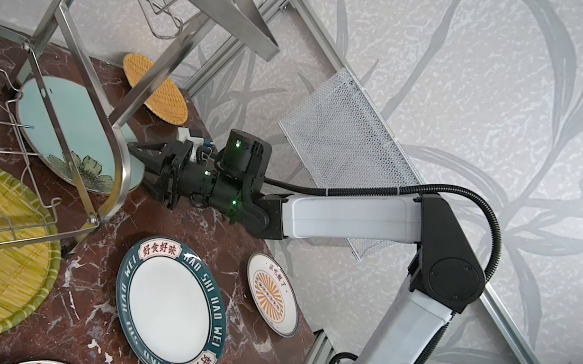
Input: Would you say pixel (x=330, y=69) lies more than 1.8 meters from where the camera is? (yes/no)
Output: no
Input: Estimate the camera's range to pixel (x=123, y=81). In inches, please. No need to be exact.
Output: 25 inches
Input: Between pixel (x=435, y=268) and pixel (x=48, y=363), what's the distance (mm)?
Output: 423 millimeters
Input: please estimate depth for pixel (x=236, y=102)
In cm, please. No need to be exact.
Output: 90 centimeters
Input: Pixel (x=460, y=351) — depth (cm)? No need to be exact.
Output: 76 centimeters
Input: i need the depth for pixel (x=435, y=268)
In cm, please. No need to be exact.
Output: 40 centimeters
